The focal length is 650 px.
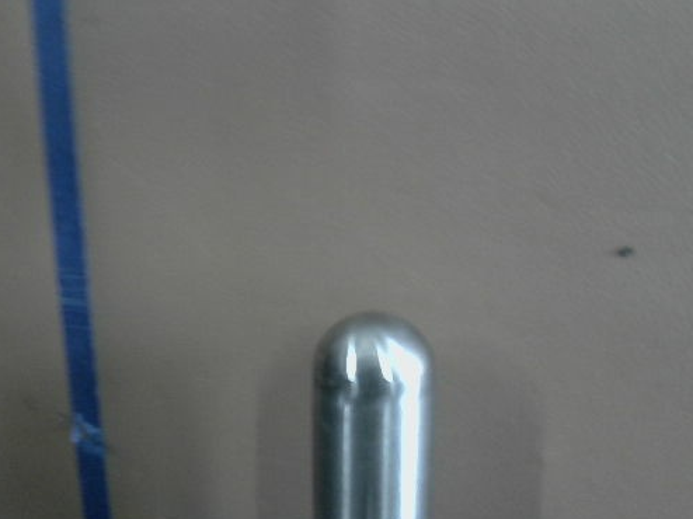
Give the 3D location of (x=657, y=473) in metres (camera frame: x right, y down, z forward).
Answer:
(0.071, 0.049, 0.151)

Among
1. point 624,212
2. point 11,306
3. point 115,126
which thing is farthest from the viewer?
point 11,306

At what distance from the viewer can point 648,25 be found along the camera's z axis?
128 millimetres

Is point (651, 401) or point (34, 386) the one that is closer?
point (651, 401)

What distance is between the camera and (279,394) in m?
0.169

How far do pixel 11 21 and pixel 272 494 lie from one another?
0.140m

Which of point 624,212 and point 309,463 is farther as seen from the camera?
point 309,463

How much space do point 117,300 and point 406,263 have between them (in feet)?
0.261

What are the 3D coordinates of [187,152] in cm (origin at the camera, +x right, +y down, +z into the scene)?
(-3.9, -2.6, 15.7)

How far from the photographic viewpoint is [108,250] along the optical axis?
0.557ft

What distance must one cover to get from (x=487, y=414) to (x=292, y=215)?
66mm

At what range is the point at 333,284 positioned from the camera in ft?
0.515

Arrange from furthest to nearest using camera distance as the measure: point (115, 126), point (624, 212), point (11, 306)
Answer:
point (11, 306), point (115, 126), point (624, 212)

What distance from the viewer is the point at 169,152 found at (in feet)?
0.520

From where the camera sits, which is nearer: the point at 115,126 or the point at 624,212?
the point at 624,212

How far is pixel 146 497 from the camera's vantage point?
0.189m

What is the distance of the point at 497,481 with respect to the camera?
0.524 ft

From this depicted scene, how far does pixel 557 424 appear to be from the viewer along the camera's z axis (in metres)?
0.153

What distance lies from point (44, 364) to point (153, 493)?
0.049 m

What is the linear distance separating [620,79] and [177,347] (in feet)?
0.402

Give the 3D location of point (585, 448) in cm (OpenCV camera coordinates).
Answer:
(5.6, 4.4, 15.3)

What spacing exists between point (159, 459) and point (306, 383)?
53 mm

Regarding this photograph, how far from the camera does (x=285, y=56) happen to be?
5.74 inches
